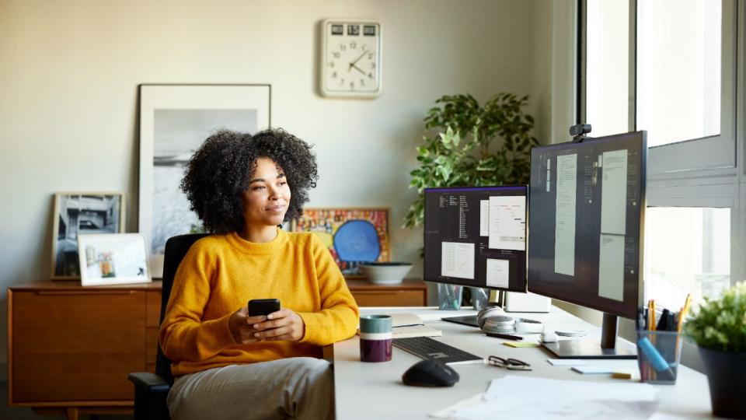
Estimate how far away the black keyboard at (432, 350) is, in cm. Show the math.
Edges: (392, 341), (484, 359)
Real span ≈ 22.6 cm
Span in the image = √((484 - 392)² + (359 - 341)²) = 94 px
Focal length ≈ 730 px
Distance from the camera = focal length · real span / span in the image = 730 · 22.6 / 94 = 175.5 cm
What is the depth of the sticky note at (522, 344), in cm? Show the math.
Edges: (502, 344), (538, 344)
Real span ≈ 9.2 cm
Span in the image = 538 - 502 = 36 px
Distance from the camera = focal length · real span / span in the image = 730 · 9.2 / 36 = 186.6 cm
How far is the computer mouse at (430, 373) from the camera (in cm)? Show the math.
Edges: (402, 375), (459, 375)
Real span ≈ 11.0 cm
Span in the image = 459 - 402 = 57 px
Distance from the camera = focal length · real span / span in the image = 730 · 11.0 / 57 = 140.9 cm
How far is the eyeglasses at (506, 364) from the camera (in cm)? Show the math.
Edges: (487, 360), (531, 366)
Real span ≈ 9.7 cm
Span in the image = √((531 - 487)² + (366 - 360)²) = 44 px
Distance from the camera = focal length · real span / span in the image = 730 · 9.7 / 44 = 160.9 cm
